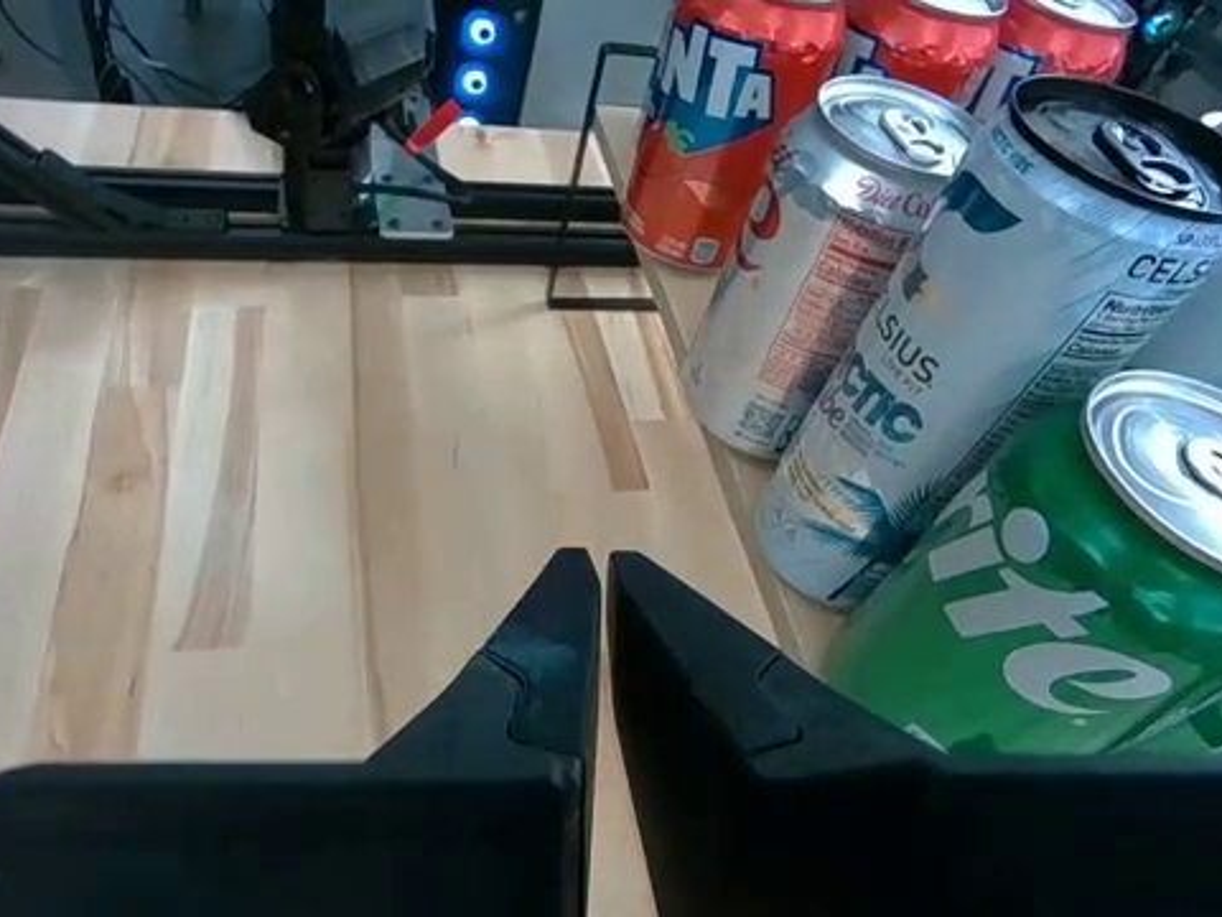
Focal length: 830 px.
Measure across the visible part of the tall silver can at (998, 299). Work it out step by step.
True size ≈ 15.6 cm
Endpoints: (762, 543), (1177, 115)
Size in pixels = √((1177 − 762)² + (543 − 115)²) = 596 px
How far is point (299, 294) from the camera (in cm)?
53.8
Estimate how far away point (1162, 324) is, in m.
0.193
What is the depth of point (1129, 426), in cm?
16.3
